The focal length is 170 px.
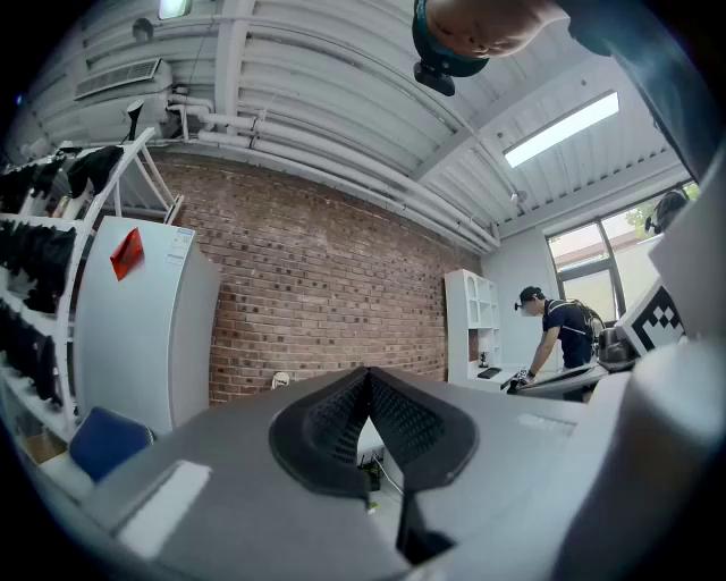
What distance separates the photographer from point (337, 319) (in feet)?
4.021

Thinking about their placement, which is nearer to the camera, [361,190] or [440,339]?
[361,190]

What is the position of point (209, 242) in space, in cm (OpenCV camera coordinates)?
(-102.6, -29.5, 88.6)

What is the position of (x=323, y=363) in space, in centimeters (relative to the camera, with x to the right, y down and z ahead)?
(-28.2, 53.1, 111.0)

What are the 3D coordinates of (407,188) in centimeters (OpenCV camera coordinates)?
(41.0, -93.6, 148.6)

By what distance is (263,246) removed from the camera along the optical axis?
1.069m

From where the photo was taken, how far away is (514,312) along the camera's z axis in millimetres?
1977

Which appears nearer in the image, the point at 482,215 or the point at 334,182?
the point at 334,182

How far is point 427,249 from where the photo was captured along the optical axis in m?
1.916

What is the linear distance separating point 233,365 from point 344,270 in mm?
1010

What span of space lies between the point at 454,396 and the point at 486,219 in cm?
302.9

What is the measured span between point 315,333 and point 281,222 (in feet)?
2.760

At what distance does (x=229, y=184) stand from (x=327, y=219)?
0.841m

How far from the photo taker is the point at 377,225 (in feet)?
5.279

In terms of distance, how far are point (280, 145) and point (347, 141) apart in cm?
61.5

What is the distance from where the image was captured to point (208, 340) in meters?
0.710

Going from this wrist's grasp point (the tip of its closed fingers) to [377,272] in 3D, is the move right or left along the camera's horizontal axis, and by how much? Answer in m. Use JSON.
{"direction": "right", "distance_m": 0.100}

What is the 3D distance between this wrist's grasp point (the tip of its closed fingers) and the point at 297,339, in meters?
1.095

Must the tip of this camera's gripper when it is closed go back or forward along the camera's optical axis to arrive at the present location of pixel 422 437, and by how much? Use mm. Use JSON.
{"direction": "back", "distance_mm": 51}

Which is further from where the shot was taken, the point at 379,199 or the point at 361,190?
the point at 379,199

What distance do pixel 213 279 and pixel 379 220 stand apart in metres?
1.443

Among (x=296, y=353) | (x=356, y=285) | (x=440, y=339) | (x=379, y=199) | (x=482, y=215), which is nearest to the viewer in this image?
(x=296, y=353)

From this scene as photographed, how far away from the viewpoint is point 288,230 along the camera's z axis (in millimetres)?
1176

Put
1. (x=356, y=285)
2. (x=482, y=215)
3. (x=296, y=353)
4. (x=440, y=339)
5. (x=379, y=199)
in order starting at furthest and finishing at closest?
(x=482, y=215) → (x=440, y=339) → (x=379, y=199) → (x=356, y=285) → (x=296, y=353)

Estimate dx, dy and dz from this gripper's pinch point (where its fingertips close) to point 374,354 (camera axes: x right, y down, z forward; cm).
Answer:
(7.2, 48.7, 120.3)

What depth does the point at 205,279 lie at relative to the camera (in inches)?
24.29

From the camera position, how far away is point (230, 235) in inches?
38.04
